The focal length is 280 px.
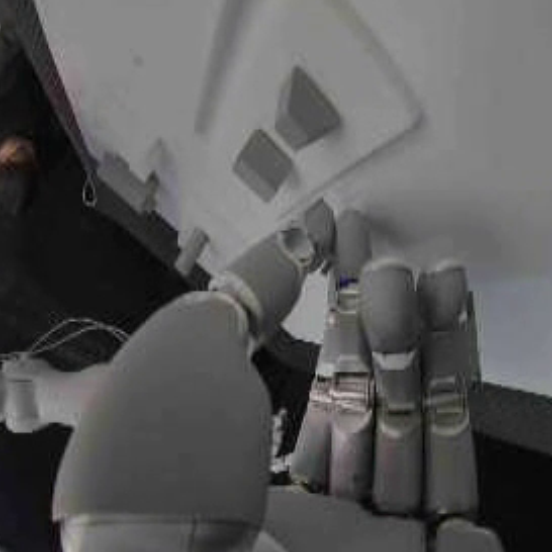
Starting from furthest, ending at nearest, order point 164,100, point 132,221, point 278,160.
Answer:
point 132,221
point 164,100
point 278,160

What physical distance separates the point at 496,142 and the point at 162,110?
16.6cm

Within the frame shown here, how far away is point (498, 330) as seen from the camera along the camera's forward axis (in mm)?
120

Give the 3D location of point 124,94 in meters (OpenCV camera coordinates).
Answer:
(-0.100, -0.102, 0.158)

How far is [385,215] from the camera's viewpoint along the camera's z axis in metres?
0.124

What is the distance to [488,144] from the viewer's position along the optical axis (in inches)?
2.73

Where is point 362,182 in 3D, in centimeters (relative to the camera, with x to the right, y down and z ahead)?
(3.8, -3.4, 11.9)

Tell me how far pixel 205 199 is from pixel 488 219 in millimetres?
193

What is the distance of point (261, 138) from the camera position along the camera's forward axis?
0.117 m

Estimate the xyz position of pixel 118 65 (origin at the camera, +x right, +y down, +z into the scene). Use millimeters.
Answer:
(-95, -107, 138)

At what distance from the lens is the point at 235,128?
13.0 centimetres

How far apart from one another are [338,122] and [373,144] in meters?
0.013

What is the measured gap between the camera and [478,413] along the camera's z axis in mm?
205

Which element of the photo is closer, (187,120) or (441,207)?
(441,207)

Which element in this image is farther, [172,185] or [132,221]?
[132,221]

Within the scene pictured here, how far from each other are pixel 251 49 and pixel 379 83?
53 millimetres

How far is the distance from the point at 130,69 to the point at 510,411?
1.106 feet

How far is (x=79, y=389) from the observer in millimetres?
384

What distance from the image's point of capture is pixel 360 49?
7.0cm

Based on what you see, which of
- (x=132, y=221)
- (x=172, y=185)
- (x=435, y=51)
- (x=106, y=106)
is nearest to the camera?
(x=435, y=51)

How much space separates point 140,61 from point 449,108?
0.144 m

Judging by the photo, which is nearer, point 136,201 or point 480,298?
point 480,298

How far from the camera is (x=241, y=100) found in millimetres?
111
